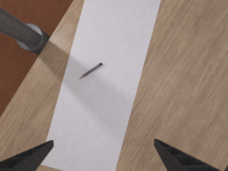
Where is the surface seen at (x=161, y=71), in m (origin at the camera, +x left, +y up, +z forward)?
(-0.162, 0.046, 0.423)

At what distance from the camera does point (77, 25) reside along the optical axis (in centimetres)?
42.2

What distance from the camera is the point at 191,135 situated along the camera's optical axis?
1.388 ft

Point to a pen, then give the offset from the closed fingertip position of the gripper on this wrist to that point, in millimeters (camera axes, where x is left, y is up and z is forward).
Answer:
(91, 70), offset (63, 107, 288)

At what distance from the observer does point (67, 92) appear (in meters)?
0.421

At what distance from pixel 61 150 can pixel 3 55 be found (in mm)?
631

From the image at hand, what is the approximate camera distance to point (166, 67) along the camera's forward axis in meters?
0.423

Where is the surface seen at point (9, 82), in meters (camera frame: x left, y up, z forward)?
(0.701, 0.016, 0.826)

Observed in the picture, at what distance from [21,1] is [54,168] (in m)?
0.762

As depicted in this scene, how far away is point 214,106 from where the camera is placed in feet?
1.391

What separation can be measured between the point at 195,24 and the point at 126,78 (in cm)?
30.2

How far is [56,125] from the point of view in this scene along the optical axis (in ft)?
1.379

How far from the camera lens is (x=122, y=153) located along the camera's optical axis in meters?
0.422

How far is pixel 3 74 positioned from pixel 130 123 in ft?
2.692

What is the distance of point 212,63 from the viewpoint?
424mm
